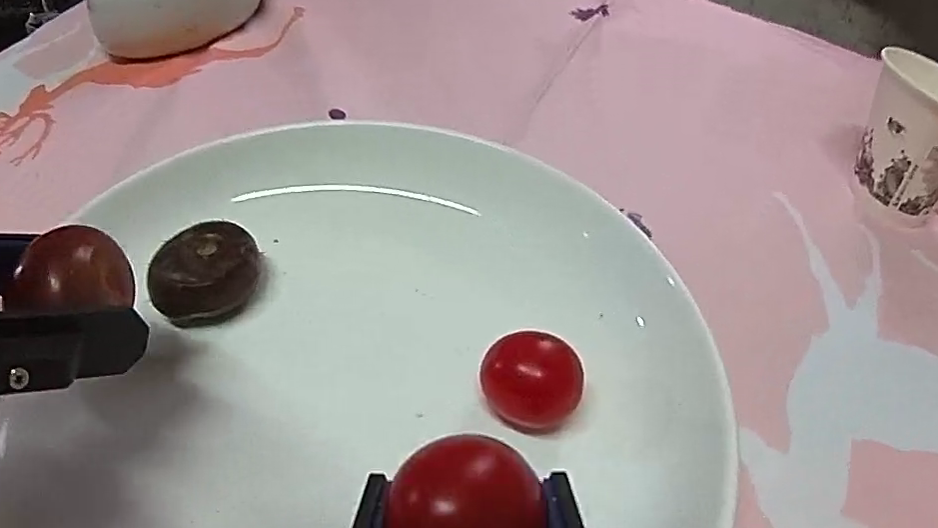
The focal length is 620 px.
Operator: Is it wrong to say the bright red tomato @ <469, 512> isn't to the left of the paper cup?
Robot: Yes.
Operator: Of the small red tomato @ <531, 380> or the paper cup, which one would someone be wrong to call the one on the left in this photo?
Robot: The paper cup.
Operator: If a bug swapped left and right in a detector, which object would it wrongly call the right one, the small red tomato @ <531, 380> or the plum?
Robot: The plum.
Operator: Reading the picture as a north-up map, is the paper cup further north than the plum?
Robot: Yes.
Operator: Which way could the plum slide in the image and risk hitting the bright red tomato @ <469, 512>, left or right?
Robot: Right.
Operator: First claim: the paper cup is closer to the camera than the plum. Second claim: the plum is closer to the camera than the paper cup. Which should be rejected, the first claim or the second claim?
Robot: The first claim.
